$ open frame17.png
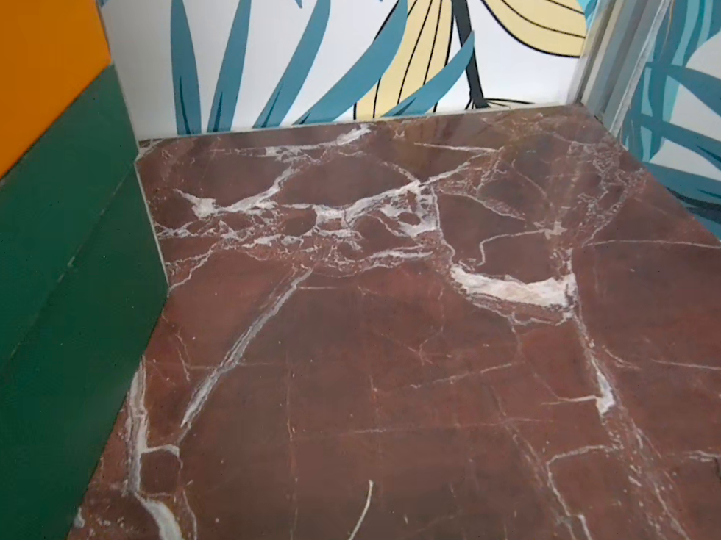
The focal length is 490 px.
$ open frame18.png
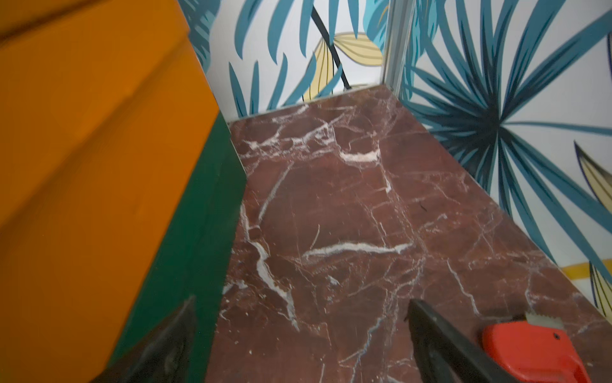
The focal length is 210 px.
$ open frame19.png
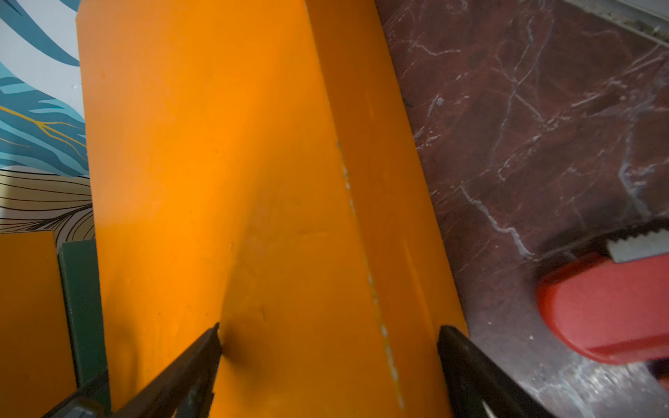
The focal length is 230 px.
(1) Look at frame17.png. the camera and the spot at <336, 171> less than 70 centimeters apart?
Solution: Yes.
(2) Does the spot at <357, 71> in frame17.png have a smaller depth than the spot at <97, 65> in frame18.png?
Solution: No.
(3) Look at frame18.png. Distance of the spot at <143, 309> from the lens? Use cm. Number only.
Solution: 14.5
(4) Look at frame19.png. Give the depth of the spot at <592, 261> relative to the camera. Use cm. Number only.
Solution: 10.9
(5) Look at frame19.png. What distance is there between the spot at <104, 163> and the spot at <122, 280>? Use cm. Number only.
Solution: 8.7
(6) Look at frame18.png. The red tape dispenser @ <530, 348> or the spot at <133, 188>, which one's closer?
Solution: spot at <133, 188>
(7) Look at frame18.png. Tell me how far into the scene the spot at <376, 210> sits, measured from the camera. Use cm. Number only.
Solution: 29.0
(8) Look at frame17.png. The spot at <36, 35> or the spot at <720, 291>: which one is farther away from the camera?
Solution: spot at <720, 291>
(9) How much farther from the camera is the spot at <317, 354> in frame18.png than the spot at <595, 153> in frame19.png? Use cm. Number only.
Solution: 8.7
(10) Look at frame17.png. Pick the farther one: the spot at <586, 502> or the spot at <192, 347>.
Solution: spot at <192, 347>
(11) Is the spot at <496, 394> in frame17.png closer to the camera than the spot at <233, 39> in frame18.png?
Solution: Yes.
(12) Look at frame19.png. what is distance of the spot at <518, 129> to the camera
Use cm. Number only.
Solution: 13.5
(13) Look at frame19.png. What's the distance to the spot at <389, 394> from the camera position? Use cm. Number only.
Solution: 6.2
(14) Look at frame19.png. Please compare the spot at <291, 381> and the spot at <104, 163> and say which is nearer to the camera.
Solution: spot at <291, 381>
